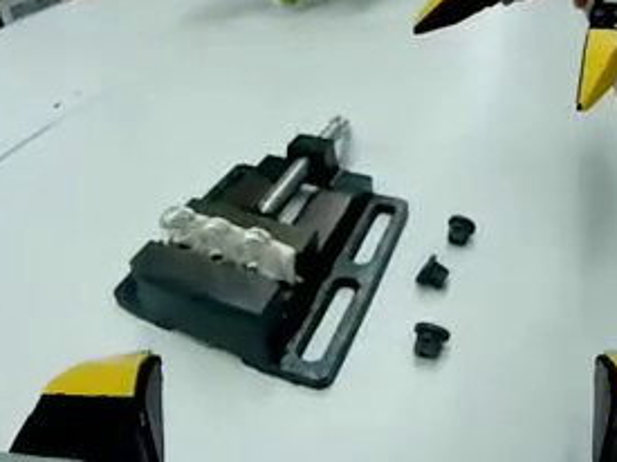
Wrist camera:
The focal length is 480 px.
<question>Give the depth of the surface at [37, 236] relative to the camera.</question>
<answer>0.311 m</answer>
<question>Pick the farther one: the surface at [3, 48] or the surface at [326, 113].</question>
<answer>The surface at [3, 48]</answer>
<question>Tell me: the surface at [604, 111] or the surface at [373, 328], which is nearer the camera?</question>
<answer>The surface at [373, 328]</answer>
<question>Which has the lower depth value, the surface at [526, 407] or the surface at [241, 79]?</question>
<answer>The surface at [526, 407]</answer>
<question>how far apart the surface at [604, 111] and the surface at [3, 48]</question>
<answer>0.984 m</answer>
